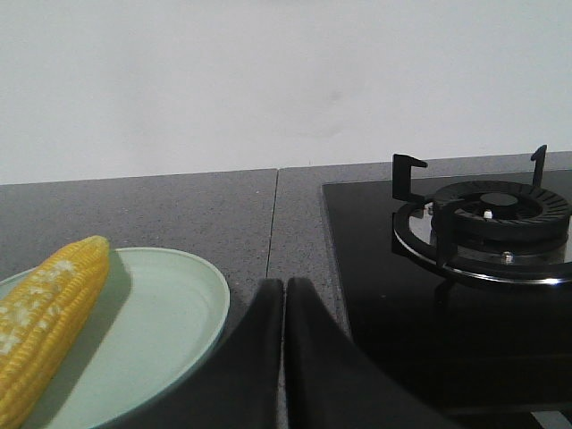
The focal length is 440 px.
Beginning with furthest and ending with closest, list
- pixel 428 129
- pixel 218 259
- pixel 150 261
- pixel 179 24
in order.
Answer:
pixel 428 129, pixel 179 24, pixel 218 259, pixel 150 261

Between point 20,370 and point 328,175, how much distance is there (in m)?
0.457

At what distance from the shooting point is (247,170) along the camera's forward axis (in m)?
0.673

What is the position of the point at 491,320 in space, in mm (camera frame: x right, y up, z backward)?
(137, -79, -298)

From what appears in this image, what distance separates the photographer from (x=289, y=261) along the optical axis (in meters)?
0.402

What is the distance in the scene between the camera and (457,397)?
9.50 inches

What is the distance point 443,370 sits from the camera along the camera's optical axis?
26.0 centimetres

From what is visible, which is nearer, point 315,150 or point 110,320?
point 110,320

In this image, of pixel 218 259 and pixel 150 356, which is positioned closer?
pixel 150 356

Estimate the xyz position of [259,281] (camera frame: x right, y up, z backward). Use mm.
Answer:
(-22, -67, -374)

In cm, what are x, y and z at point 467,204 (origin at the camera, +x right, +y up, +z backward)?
(17.0, -0.2, -41.3)

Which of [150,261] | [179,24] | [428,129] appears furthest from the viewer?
[428,129]

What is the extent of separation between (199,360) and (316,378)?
0.210 metres

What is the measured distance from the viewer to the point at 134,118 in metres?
0.652

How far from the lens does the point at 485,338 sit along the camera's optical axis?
283mm

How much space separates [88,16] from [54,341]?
1.625 feet

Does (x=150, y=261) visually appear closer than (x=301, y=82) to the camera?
Yes

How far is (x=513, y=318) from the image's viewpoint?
0.299m

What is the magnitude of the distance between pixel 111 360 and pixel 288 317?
0.761ft

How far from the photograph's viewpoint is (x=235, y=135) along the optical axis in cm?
66.0

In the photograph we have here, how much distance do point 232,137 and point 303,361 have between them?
0.603 m

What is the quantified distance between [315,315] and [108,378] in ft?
0.736

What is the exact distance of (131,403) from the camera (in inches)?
9.74
